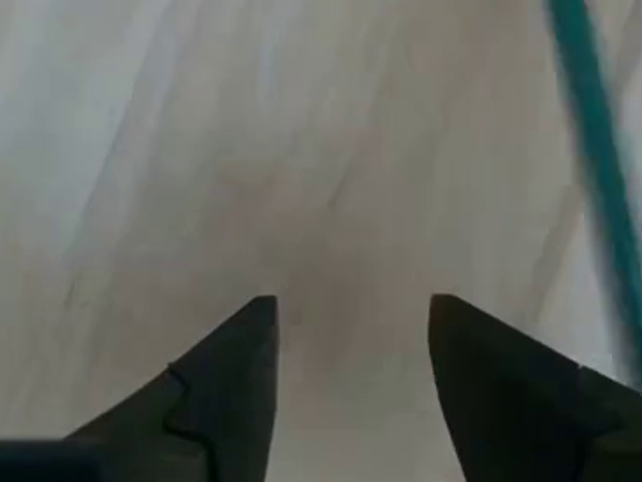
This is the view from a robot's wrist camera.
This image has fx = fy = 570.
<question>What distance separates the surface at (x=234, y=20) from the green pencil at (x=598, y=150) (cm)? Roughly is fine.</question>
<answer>Roughly 9 centimeters in a straight line.</answer>
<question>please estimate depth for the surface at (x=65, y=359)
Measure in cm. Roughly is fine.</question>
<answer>Around 11 centimeters.</answer>
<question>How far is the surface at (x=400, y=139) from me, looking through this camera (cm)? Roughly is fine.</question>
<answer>Approximately 12 centimeters.</answer>
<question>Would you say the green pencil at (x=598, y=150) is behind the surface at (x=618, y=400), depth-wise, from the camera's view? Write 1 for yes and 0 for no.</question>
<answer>1</answer>
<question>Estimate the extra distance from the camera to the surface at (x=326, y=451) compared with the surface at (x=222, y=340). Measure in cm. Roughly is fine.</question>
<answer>Estimated 4 centimeters.</answer>
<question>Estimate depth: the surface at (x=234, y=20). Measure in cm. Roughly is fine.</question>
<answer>The depth is 12 centimeters.</answer>
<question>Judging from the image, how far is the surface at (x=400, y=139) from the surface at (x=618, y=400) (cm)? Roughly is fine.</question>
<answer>Around 7 centimeters, point to point.</answer>
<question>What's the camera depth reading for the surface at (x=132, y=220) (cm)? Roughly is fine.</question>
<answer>Its depth is about 11 centimeters.</answer>
